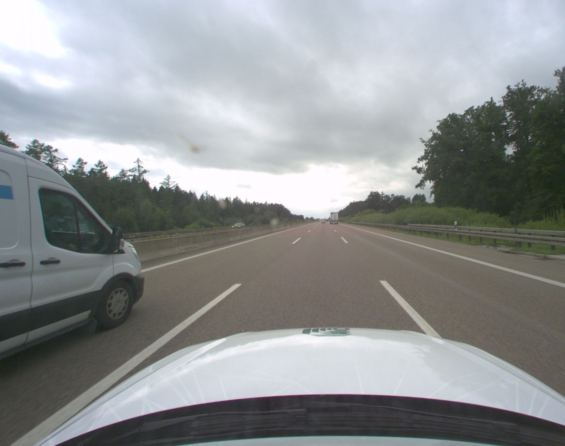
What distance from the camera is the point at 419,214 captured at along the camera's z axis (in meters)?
36.0

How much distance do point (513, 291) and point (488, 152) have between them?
53875mm

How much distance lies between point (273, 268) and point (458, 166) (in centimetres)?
5237

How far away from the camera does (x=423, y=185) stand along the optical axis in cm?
6801

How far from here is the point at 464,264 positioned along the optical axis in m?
8.83

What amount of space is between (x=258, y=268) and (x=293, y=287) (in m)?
3.07

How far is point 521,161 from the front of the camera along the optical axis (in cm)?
4813

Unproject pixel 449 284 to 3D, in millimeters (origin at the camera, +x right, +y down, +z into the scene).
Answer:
(3830, 1401, 6301)

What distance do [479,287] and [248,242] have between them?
54.9 feet

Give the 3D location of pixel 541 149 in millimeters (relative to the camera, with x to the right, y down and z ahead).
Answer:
(34109, -9559, 34099)

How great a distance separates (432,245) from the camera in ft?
49.4

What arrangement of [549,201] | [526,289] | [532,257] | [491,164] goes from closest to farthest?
[526,289] → [532,257] → [549,201] → [491,164]

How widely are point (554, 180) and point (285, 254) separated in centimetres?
4091

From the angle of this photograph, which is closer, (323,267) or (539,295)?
(539,295)

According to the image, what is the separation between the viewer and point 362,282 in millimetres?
6889

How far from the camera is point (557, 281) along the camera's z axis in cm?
604

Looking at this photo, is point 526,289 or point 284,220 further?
point 284,220

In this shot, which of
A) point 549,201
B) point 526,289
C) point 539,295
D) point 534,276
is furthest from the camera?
point 549,201

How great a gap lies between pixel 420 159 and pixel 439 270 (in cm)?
6883

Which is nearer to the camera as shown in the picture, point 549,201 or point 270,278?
point 270,278

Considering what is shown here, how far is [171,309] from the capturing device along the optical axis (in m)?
5.44

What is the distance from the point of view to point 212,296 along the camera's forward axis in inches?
245

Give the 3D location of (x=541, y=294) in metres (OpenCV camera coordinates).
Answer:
(5.05, 1.39, 5.11)
